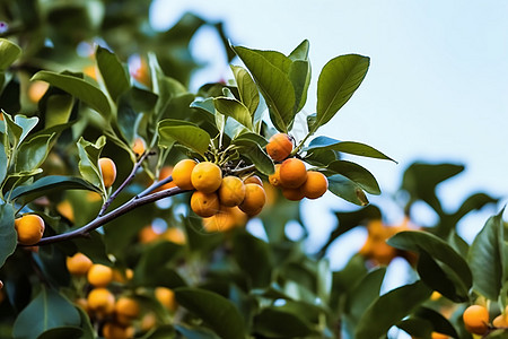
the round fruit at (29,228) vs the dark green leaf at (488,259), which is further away dark green leaf
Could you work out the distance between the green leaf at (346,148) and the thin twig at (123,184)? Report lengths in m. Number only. 0.18
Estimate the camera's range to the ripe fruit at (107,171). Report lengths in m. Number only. 0.83
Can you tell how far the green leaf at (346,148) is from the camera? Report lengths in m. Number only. 0.77
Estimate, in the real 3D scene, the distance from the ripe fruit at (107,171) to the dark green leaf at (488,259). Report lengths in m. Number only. 0.34
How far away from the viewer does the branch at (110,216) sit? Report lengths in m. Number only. 0.77
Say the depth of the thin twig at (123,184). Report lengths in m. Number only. 0.82
